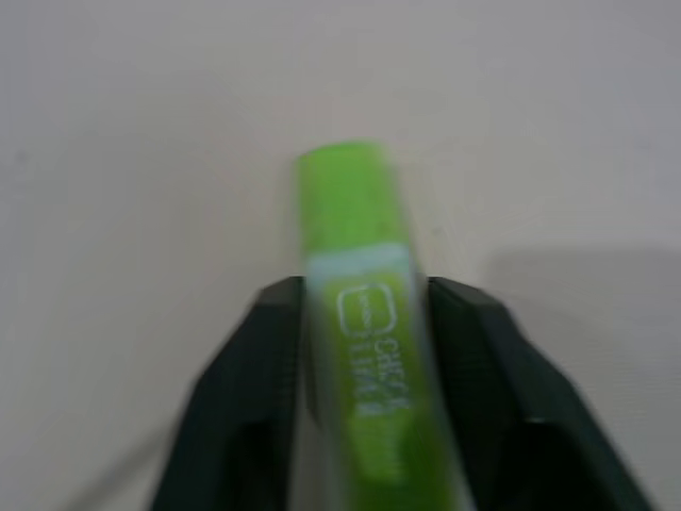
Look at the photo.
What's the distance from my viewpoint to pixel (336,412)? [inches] Approximately 3.3 in.
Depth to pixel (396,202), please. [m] Approximately 0.106 m.
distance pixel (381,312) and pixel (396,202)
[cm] Approximately 3.1 cm.
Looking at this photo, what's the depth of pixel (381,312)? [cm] Approximately 8.9 cm.
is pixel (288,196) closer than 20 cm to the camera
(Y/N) Y.
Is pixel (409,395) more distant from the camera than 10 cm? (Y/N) N.
